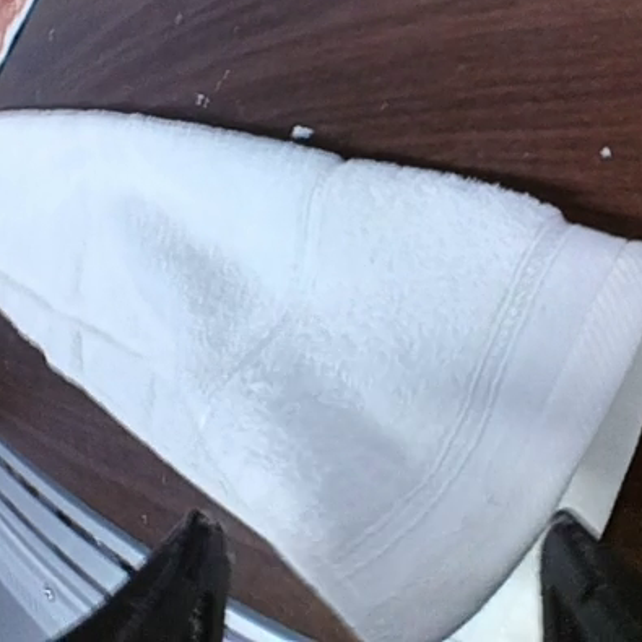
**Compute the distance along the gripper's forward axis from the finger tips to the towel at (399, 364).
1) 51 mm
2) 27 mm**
1

